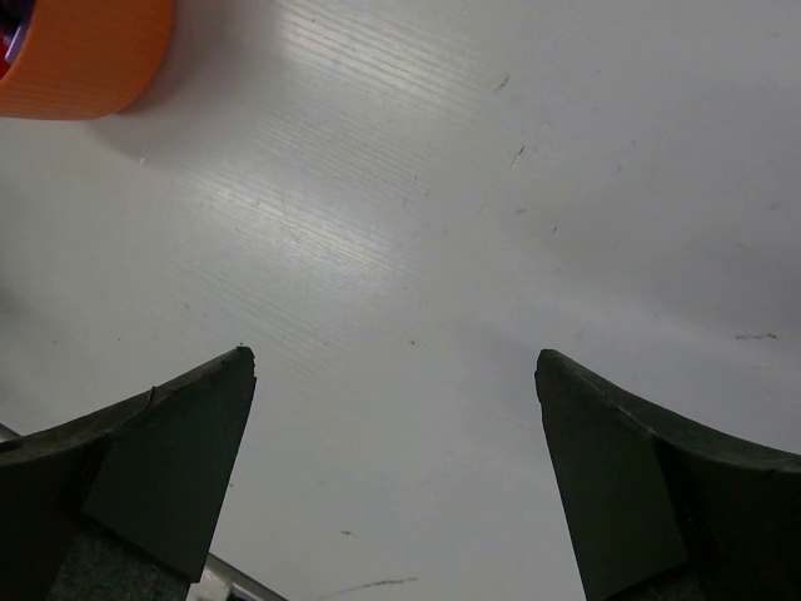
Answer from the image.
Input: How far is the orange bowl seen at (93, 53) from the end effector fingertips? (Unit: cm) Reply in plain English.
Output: Something like 22.3 centimetres.
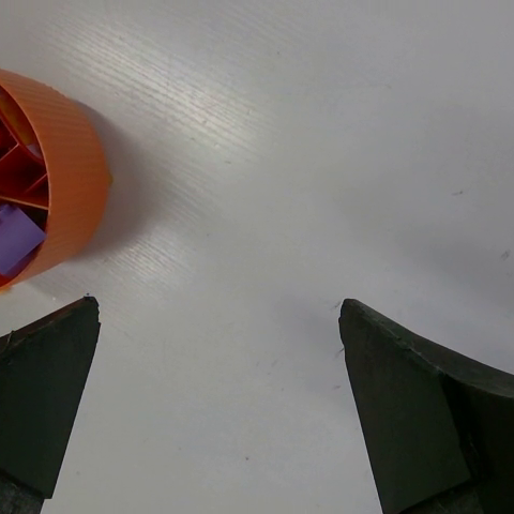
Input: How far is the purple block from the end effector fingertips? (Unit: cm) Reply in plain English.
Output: Something like 15.0 centimetres.
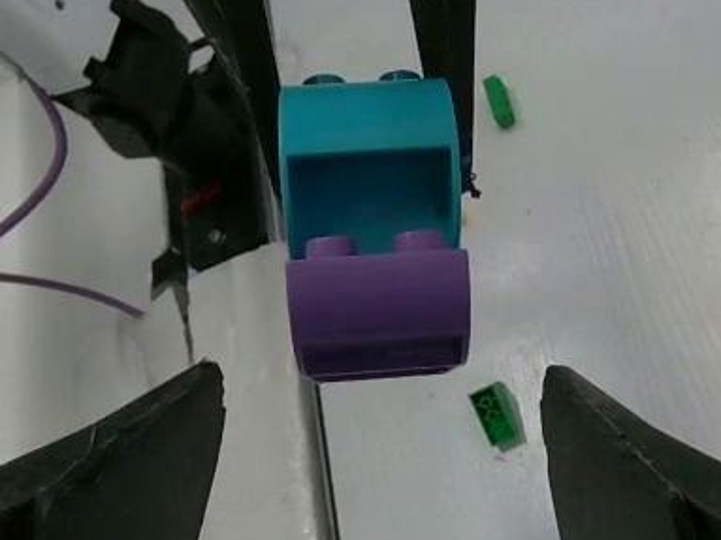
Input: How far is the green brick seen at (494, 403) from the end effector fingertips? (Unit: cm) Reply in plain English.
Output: Something like 27.0 centimetres.
